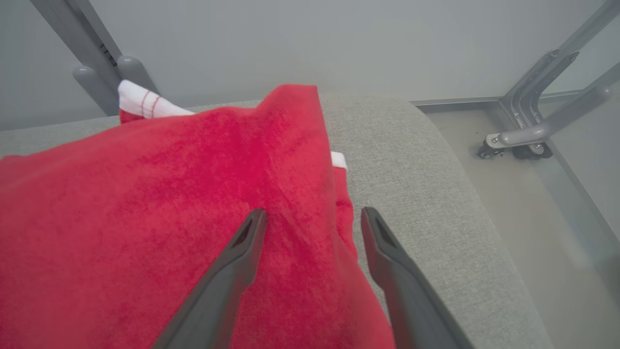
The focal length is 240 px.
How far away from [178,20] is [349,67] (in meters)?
0.35

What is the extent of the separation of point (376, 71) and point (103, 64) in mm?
553

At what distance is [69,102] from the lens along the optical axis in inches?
17.42

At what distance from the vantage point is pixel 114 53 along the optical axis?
39.8cm

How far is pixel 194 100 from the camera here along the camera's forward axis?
0.54 m

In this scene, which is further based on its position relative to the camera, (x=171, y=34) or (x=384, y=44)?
(x=384, y=44)

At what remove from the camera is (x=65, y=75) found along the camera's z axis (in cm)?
39.8

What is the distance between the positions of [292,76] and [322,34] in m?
0.11

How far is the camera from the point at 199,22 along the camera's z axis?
1.279ft

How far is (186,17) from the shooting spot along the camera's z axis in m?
0.38

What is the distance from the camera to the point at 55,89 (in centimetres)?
41.2

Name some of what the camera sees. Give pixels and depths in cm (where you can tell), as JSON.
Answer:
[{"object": "garment", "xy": [146, 218]}, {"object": "caster", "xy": [522, 152]}, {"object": "metal post", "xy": [82, 44], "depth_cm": 36.8}]

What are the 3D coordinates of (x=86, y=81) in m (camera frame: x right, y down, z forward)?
(-0.399, -0.165, 0.413)

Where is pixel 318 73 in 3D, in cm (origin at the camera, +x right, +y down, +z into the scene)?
(2.1, -22.7, 54.7)

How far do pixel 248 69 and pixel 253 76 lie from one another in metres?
0.02

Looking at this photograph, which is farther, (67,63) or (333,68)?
(333,68)

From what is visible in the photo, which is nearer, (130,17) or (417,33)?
(130,17)

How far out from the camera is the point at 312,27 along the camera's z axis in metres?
0.44
